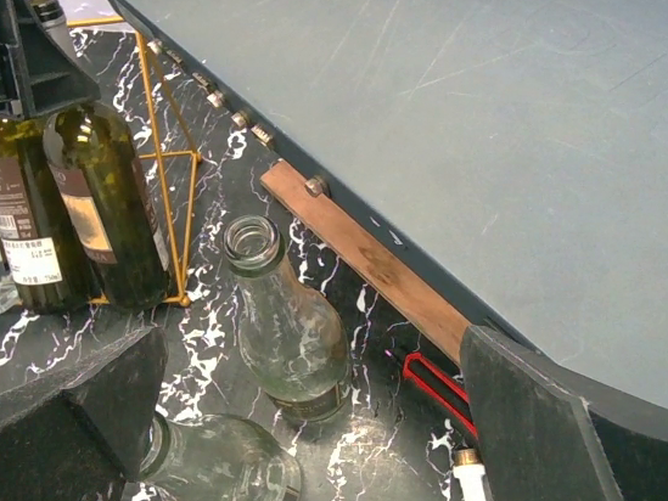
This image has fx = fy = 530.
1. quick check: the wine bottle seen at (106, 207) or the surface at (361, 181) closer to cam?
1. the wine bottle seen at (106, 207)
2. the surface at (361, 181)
2. the surface at (361, 181)
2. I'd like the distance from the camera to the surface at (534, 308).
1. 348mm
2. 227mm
2. 227mm
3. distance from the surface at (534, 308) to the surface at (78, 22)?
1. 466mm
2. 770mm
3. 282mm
2. 770mm
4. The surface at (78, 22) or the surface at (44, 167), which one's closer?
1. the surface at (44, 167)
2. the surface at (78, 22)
1. the surface at (44, 167)
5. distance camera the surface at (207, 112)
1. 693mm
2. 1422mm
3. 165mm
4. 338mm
1. 693mm
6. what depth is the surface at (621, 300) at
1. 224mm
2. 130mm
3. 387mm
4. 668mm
1. 224mm
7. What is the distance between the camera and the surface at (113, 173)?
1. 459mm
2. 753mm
1. 459mm
